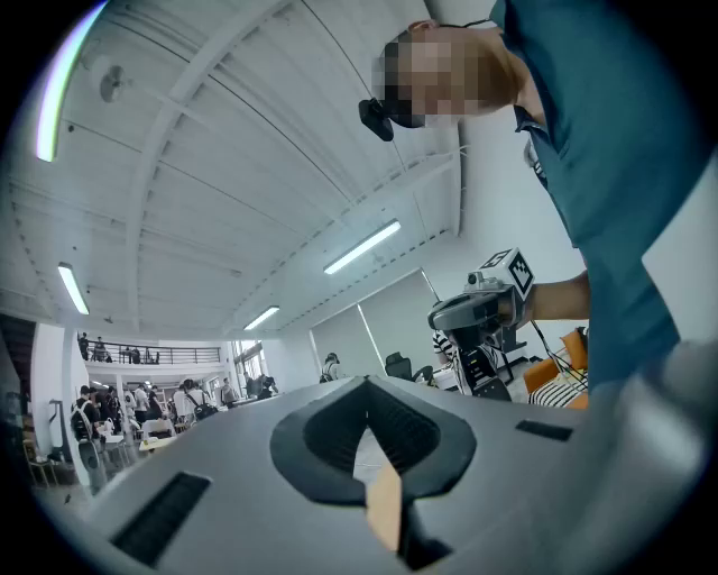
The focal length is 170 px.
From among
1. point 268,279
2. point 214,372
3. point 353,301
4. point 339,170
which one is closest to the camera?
point 339,170

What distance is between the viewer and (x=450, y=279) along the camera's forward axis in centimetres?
313.1

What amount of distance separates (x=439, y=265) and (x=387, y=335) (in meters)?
1.848

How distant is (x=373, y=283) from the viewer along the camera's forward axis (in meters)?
3.810

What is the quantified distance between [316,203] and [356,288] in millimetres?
2485

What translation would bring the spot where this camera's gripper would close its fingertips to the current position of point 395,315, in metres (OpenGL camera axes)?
(0.725, -0.493, -3.531)

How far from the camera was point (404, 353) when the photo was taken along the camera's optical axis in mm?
3484

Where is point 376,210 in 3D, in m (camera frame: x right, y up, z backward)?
(0.185, 1.015, -2.044)

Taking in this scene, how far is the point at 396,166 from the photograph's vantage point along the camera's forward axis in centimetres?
155.0

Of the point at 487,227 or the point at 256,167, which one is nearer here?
the point at 256,167

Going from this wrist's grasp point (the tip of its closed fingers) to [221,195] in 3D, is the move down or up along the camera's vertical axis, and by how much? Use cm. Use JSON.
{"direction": "up", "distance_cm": 88.4}

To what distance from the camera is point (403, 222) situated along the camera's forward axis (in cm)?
247.7

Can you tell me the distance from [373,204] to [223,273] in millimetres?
2184

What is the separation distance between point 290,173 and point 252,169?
318mm

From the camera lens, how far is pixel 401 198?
1.997m

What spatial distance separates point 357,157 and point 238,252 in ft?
5.571

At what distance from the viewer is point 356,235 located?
2.360 m

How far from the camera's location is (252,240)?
173.3cm

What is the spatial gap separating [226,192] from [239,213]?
267 mm

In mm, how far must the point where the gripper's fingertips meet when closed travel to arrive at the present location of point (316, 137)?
1624

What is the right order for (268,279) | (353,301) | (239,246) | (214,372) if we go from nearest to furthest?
(239,246)
(268,279)
(353,301)
(214,372)

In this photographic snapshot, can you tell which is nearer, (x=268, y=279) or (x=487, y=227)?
(x=487, y=227)

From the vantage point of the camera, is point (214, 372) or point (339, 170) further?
point (214, 372)

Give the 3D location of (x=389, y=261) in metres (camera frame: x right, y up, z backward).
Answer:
(0.591, 0.612, -3.526)

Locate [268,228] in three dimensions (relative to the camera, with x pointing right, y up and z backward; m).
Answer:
(-1.033, 0.683, -1.687)

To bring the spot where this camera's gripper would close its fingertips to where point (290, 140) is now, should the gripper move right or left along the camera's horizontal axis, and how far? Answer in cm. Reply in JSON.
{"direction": "left", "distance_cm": 56.3}

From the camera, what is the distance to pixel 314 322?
438.7 centimetres
